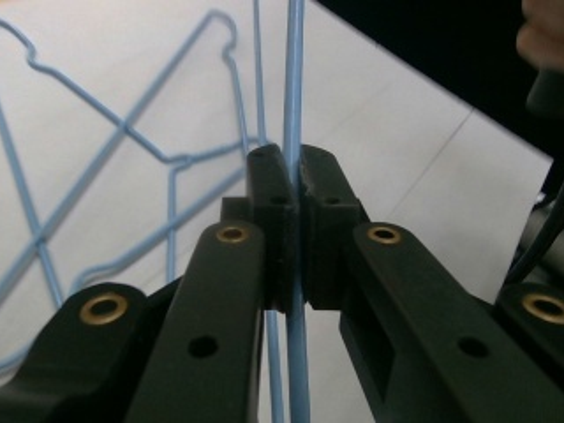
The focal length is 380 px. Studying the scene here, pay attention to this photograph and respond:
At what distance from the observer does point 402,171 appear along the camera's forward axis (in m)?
0.374

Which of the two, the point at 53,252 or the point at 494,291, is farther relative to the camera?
the point at 494,291

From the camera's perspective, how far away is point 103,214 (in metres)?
0.254

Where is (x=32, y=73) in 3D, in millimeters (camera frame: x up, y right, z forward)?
(114, -206, 302)

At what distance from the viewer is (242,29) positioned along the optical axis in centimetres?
42.8

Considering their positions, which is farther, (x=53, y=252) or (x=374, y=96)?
(x=374, y=96)

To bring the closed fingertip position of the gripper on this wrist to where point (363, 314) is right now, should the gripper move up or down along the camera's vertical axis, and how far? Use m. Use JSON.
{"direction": "down", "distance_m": 0.025}

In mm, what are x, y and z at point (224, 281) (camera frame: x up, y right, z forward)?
(-12, -10, 66)

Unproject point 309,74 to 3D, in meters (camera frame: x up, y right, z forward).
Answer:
(0.149, 0.029, 0.418)

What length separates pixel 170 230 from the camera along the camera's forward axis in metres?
0.263

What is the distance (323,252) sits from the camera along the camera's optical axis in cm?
8.8

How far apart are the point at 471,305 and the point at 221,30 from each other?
423 millimetres

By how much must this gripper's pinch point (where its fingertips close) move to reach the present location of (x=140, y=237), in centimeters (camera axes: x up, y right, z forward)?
(-2.2, -9.5, 14.6)

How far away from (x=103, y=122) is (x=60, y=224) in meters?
0.097

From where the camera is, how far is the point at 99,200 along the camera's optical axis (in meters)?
0.259

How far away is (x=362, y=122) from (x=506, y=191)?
166 mm

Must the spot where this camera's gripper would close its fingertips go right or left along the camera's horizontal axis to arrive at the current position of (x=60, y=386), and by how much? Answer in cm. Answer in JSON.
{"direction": "left", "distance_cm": 2.7}

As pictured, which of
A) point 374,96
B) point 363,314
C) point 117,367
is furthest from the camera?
point 374,96

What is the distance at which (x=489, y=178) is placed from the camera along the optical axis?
409 millimetres

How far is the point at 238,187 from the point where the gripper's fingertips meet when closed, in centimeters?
19.9

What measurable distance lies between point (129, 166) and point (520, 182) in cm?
39.6

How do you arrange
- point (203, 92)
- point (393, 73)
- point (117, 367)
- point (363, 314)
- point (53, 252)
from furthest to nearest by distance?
point (393, 73), point (203, 92), point (53, 252), point (363, 314), point (117, 367)

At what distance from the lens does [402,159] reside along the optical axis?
1.265 feet

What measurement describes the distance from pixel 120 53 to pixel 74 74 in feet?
0.168

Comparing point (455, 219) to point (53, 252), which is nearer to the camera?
point (53, 252)

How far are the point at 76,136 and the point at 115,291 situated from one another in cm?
25.9

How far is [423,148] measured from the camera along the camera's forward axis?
0.404 meters
